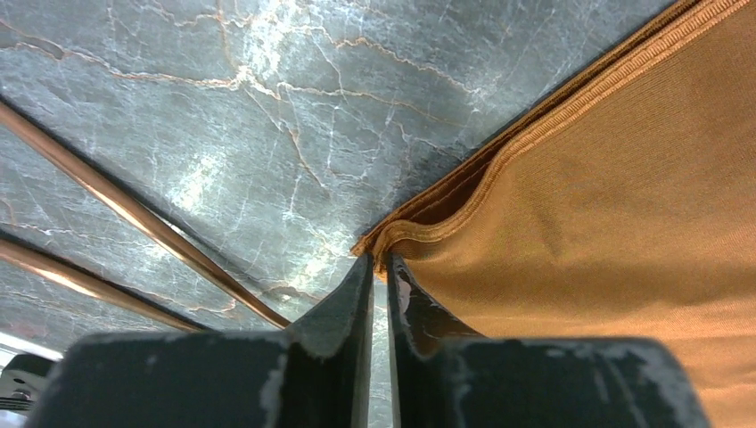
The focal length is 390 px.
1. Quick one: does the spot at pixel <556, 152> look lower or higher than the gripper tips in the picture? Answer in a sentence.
In the picture, the spot at pixel <556, 152> appears higher than the gripper tips.
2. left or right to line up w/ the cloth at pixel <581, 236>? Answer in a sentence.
The cloth at pixel <581, 236> lies to the gripper's right.
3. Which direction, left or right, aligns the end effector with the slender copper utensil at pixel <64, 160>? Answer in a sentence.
Horizontally, the slender copper utensil at pixel <64, 160> is offset from the gripper to the left.
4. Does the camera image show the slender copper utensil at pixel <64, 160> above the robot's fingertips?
Yes.
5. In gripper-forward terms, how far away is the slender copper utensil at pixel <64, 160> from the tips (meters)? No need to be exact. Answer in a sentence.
Along the tool axis, the slender copper utensil at pixel <64, 160> sits beyond the tool tip by 0.02 m.
